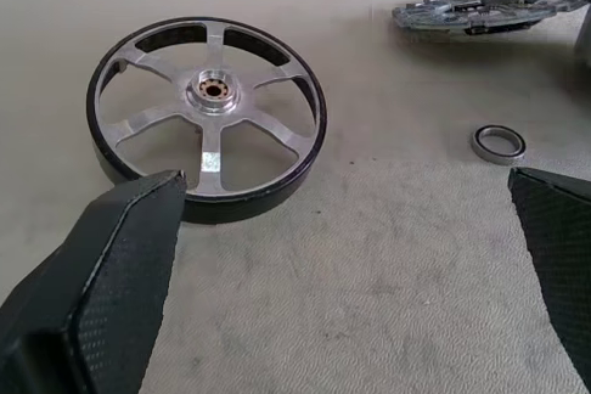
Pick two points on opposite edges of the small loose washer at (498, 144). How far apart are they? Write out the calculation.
Real size: about 2.0 cm
Edge pixels: (471, 135), (524, 153)
Size in the image = sqrt((524 - 471)^2 + (153 - 135)^2) = 56 px
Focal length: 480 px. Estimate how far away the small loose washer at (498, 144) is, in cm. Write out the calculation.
Depth = focal length * real size / size in the image = 480 * 2.0 / 56 = 17.1 cm
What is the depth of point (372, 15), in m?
0.258
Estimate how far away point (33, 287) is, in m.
0.061
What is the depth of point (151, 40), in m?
0.169
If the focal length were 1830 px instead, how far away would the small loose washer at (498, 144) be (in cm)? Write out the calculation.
Depth = focal length * real size / size in the image = 1830 * 2.0 / 56 = 65.4 cm
